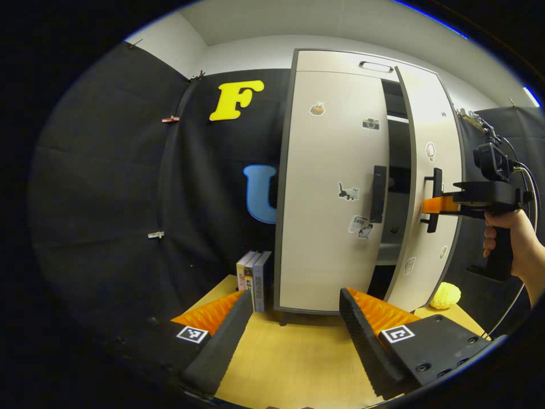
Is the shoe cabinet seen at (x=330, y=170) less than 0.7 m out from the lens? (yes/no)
yes
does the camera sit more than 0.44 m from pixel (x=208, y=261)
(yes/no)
yes
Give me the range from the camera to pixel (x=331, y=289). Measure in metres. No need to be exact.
It's about 0.44 m away.
